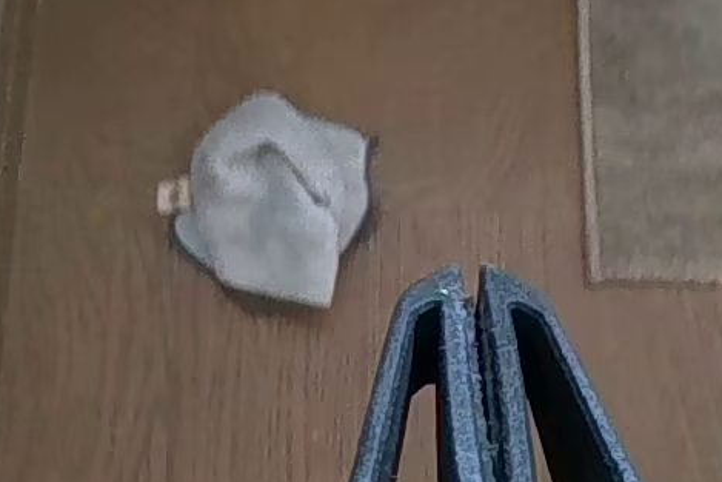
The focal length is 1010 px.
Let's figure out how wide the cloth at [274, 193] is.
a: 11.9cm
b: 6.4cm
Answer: a
